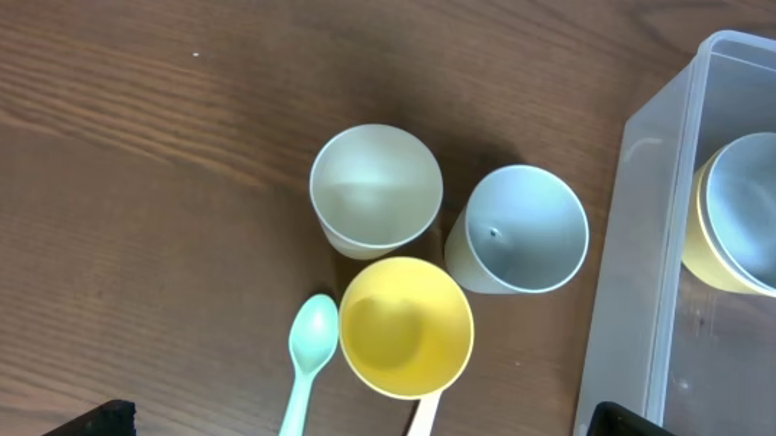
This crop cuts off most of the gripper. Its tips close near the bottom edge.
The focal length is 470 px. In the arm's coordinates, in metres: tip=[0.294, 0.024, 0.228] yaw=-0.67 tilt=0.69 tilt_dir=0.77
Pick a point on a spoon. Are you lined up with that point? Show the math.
Spoon: at (314, 330)
Where the gripper would land if lowered straight down: (314, 388)
Gap right in the picture: about -0.002 m
Gap up in the picture: about 0.039 m
Picture right, in the arm's axes = (cos(yaw), sin(yaw)) = (cos(-0.67), sin(-0.67)) = (0.784, -0.621)
Picture up, in the arm's axes = (-sin(yaw), cos(yaw)) = (0.621, 0.784)
Move = gap right * picture right + gap up * picture up = -0.002 * (0.784, -0.621) + 0.039 * (0.621, 0.784) = (0.023, 0.032) m
Goal = tip + move = (0.294, 0.024) + (0.023, 0.032) = (0.317, 0.056) m
Distance to move = sqrt(0.023^2 + 0.032^2) = 0.039 m
Lined up (within 0.02 m)? 0.039 >= 0.02, so no
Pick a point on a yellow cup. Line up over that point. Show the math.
Yellow cup: at (404, 309)
Where the gripper would land if lowered straight down: (314, 388)
Gap right in the picture: about 0.062 m
Gap up in the picture: about 0.055 m
Picture right, in the arm's axes = (cos(yaw), sin(yaw)) = (cos(-0.67), sin(-0.67)) = (0.784, -0.621)
Picture up, in the arm's axes = (-sin(yaw), cos(yaw)) = (0.621, 0.784)
Move = gap right * picture right + gap up * picture up = 0.062 * (0.784, -0.621) + 0.055 * (0.621, 0.784) = (0.083, 0.005) m
Goal = tip + move = (0.294, 0.024) + (0.083, 0.005) = (0.377, 0.029) m
Distance to move = sqrt(0.083^2 + 0.005^2) = 0.083 m
Lined up before the move (within 0.02 m)? 0.083 >= 0.02, so no
